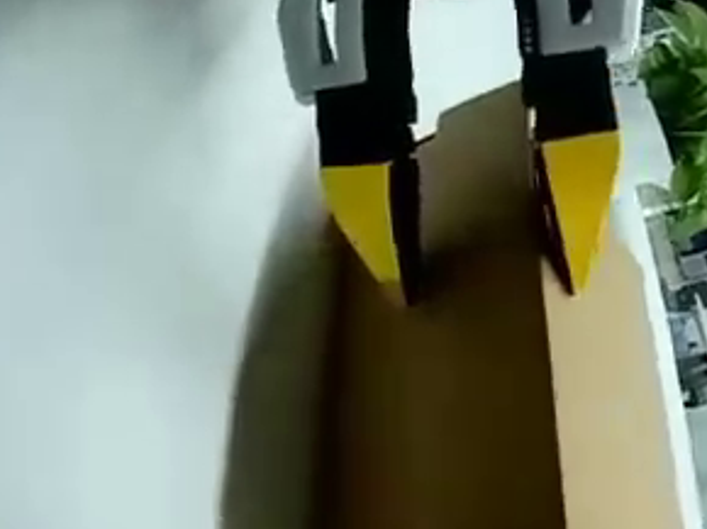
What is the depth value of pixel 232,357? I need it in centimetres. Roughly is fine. 17 cm from the camera.
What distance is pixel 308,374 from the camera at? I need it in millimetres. The depth is 189 mm.
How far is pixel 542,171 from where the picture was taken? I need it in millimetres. 136 mm, roughly.
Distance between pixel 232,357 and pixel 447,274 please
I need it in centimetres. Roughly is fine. About 8 cm.
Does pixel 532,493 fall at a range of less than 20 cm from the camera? yes
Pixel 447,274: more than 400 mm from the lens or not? no
